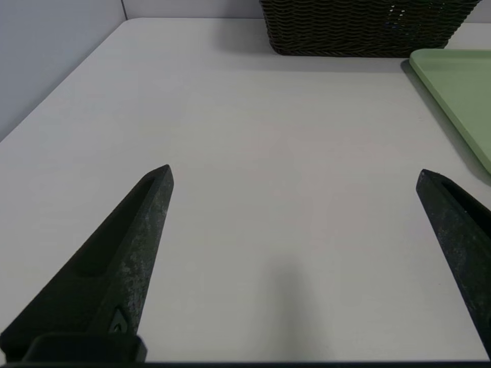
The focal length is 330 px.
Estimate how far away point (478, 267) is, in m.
0.086
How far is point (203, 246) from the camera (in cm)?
21.6
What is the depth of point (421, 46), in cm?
43.3
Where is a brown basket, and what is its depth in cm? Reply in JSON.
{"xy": [368, 28], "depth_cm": 41.2}
